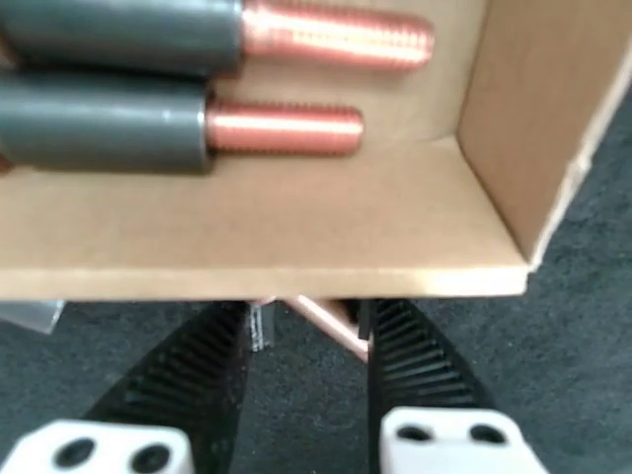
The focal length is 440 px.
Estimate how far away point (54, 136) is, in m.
0.093
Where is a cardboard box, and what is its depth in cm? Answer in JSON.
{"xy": [450, 201], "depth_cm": 10.7}
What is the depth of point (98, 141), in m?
0.094
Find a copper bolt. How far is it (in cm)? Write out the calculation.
Pixel: (382, 39)
Edge pixels: (242, 24), (432, 45)
Size in pixels = √((432 − 242)² + (45 − 24)²) = 191 px
Actual size ≈ 4.2 cm
Distance from the camera = focal length × actual size ÷ size in pixels = 440 × 4.2 ÷ 191 = 9.7 cm
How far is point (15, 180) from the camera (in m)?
0.102
